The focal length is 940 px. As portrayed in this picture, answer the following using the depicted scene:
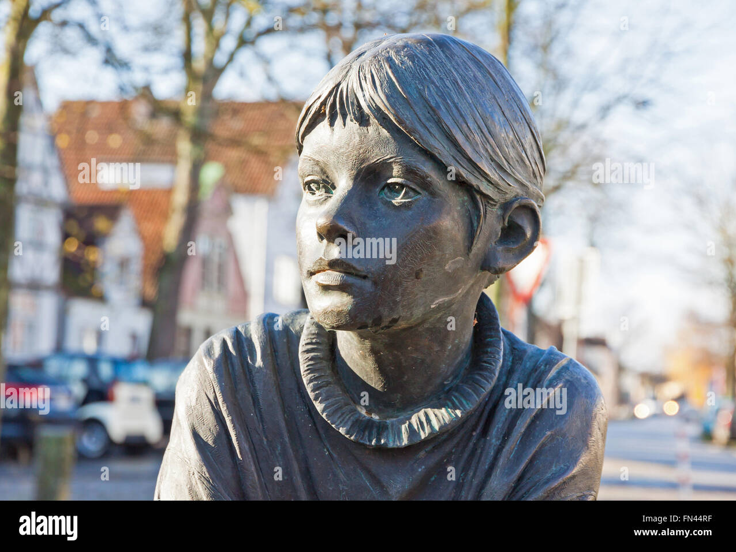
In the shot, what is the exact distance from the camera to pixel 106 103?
11202mm

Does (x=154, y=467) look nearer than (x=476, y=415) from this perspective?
No

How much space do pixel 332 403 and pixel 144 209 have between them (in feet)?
119

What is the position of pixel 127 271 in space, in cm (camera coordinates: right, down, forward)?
(-851, -17, 3310)

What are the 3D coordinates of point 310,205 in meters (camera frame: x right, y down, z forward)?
(-0.13, -0.16, 2.18)

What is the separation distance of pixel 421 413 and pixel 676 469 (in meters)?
18.9

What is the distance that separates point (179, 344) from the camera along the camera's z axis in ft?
130

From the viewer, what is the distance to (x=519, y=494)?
2122 mm

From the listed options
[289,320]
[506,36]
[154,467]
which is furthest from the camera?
[154,467]

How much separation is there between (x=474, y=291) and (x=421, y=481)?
0.47m

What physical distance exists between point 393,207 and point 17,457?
1676 centimetres

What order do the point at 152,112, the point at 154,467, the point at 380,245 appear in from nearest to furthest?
the point at 380,245, the point at 152,112, the point at 154,467

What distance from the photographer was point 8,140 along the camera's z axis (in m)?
8.66

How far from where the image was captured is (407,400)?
2.25m

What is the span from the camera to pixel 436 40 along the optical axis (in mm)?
2192

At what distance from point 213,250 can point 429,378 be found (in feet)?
124

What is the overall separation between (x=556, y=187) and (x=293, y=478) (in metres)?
14.3

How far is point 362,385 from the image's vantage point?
228 centimetres

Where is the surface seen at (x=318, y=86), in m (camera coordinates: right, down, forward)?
(-0.12, -0.45, 2.22)

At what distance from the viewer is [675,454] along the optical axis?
26.4m

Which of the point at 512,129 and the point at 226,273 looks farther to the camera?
the point at 226,273

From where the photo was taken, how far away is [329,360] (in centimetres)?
230

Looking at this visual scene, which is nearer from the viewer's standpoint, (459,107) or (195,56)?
(459,107)
